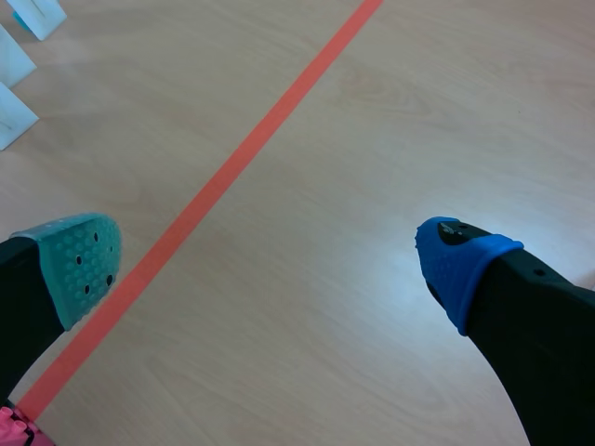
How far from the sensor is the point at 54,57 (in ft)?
1.36

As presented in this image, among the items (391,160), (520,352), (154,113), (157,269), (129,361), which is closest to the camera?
(520,352)

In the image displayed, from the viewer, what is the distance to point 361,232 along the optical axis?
12.67 inches

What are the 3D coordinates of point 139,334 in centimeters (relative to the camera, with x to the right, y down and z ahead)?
(-13.2, 9.1, 29.1)

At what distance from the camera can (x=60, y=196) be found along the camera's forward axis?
0.34 m

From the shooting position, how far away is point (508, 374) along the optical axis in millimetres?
79

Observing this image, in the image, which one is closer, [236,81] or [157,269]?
[157,269]

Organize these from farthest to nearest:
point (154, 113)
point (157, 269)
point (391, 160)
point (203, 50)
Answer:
point (203, 50) → point (154, 113) → point (391, 160) → point (157, 269)

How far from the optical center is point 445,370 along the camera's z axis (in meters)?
0.28

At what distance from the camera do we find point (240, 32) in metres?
0.42

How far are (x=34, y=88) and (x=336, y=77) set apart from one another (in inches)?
13.10

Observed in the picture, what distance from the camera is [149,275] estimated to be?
0.31m

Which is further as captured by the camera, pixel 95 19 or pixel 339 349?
pixel 95 19

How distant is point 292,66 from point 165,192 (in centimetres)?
19.5

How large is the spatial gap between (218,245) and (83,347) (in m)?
0.13

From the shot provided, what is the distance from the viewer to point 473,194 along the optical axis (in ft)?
1.10

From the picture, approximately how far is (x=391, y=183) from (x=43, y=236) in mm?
298

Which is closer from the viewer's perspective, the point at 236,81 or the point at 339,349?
the point at 339,349

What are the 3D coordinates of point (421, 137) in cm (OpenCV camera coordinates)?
(11.8, -8.4, 36.1)

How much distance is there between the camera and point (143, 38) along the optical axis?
42.4 centimetres

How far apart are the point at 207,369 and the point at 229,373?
0.056ft

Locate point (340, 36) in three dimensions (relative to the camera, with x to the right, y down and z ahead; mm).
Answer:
(44, -214, 418)

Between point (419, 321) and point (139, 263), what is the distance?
0.24m
